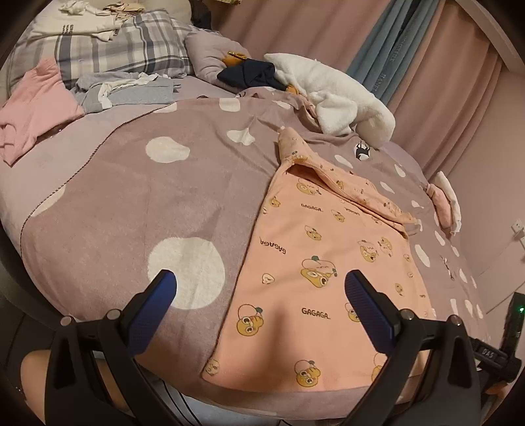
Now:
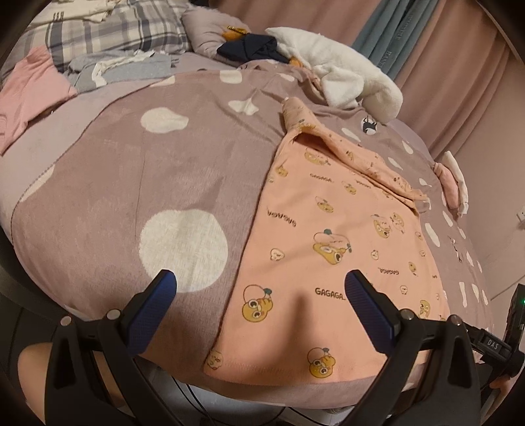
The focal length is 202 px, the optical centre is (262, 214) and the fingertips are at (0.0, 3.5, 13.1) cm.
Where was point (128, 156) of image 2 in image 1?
[135, 183]
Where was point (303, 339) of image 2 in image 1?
[290, 352]
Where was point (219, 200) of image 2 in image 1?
[217, 229]
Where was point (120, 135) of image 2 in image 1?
[127, 161]
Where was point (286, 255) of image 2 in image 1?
[276, 279]
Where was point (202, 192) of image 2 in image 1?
[202, 221]
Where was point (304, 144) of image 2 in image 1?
[297, 174]
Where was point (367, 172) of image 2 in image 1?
[357, 199]
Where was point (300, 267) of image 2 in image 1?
[288, 290]
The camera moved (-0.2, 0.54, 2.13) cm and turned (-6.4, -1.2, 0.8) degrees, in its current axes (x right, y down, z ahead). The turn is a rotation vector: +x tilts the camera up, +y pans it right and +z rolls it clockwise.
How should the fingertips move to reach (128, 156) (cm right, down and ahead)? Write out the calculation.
Same point in image 1: (135, 183)
Lens distortion: too large to triangulate
Depth by eye ~ 15.4 cm
Right of the camera ~ -12.6 cm
Down from the camera ~ -5.5 cm
From the fingertips = (right, down, depth) - fingertips = (-12.6, -5.5, 15.4) - (0.0, 3.5, 13.1) = (-12.6, -9.0, 2.3) cm
Would closing now pinch that exact spot? no
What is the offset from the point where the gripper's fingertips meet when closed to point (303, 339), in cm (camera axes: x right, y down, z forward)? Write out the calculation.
Same point in image 1: (290, 352)
Lens distortion: too large to triangulate
Depth by eye ~ 11.6 cm
Right of the camera ~ 2.8 cm
Down from the camera ~ 8.5 cm
From the fingertips = (right, down, depth) - fingertips = (2.8, 8.5, 11.6) - (0.0, 3.5, 13.1) = (2.8, 5.0, -1.5) cm
Would closing now pinch that exact spot? no
